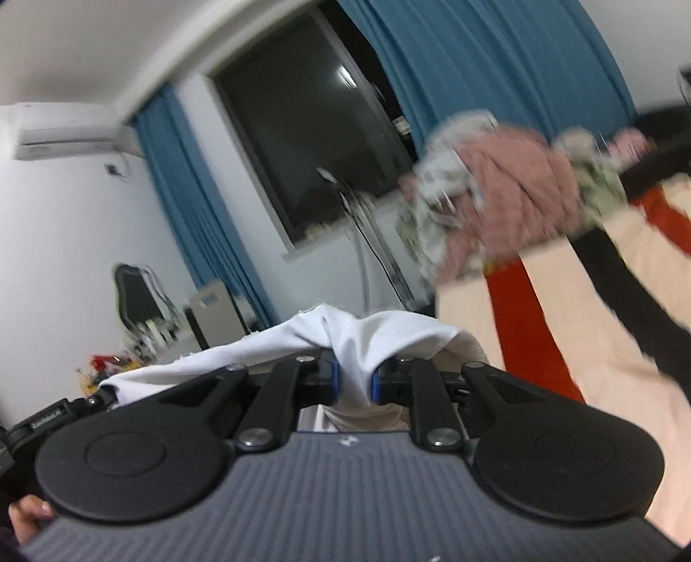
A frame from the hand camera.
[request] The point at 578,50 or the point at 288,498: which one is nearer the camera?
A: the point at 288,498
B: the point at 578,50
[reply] A
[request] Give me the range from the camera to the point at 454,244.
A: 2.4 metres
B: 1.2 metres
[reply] B
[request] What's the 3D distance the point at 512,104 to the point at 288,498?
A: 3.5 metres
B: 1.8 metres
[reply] B
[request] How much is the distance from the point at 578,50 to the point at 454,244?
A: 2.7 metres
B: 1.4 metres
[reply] B
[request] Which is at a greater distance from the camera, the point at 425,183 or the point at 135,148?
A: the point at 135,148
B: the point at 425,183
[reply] A
